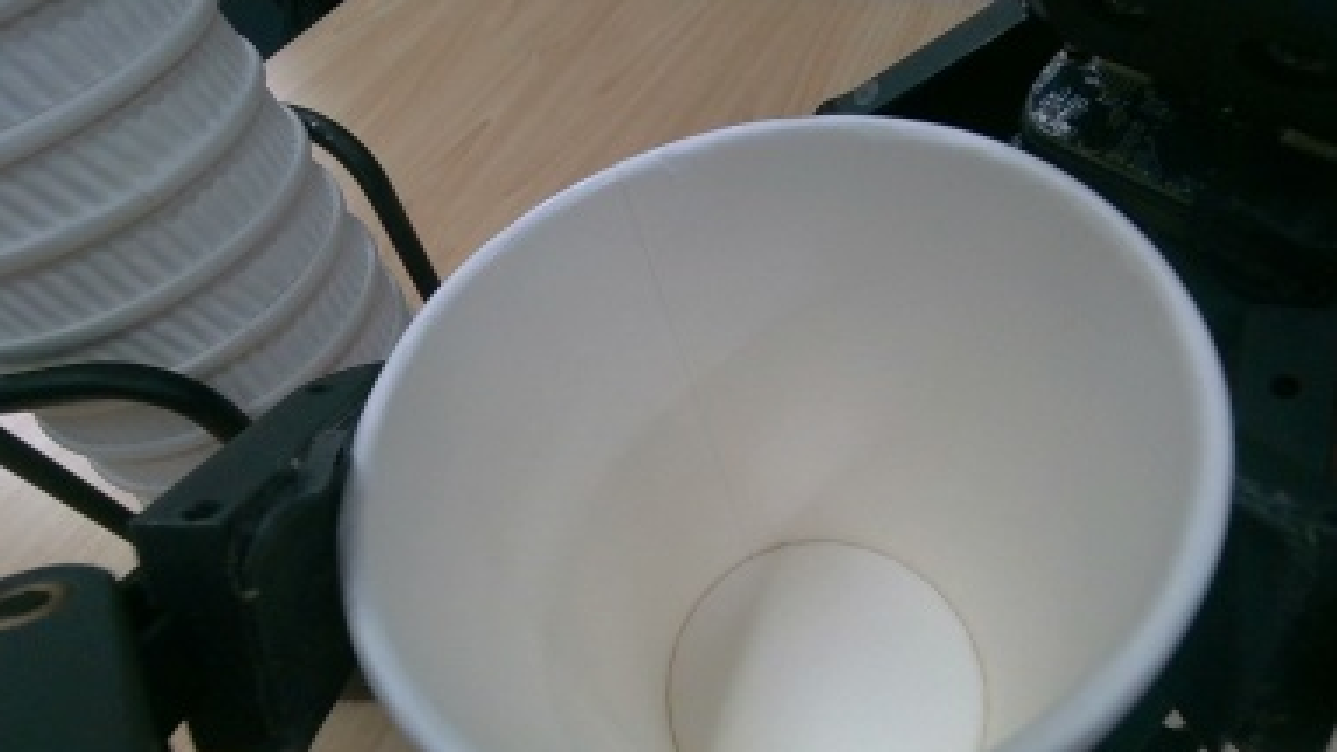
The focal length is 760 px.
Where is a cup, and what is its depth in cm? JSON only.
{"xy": [789, 494], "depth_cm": 11.7}
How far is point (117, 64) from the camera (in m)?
0.11
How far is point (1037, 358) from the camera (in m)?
0.08
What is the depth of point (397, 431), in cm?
7.6
